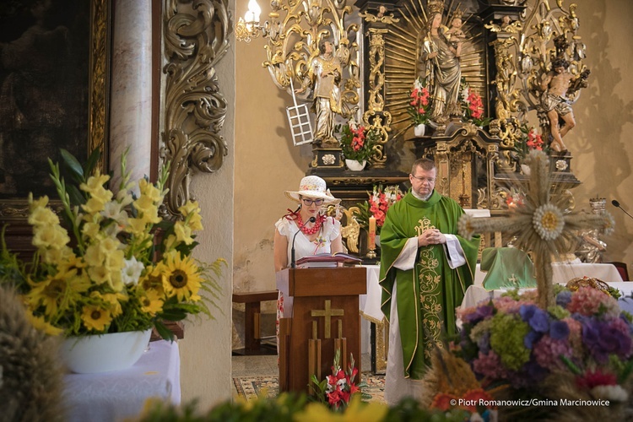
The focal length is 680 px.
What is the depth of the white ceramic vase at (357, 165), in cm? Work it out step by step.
Opposite edges: (345, 162), (366, 164)
Actual size ≈ 27.8 cm
Size in pixels = √((366 − 345)² + (164 − 162)²) = 21 px
Depth = focal length × actual size / size in pixels = 680 × 27.8 / 21 = 900.2 cm
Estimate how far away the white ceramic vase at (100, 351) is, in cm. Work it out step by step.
Opposite edges: (60, 352), (148, 342)
Actual size ≈ 28.8 cm
Size in pixels = √((148 − 60)² + (352 − 342)²) = 89 px
Depth = focal length × actual size / size in pixels = 680 × 28.8 / 89 = 220.0 cm
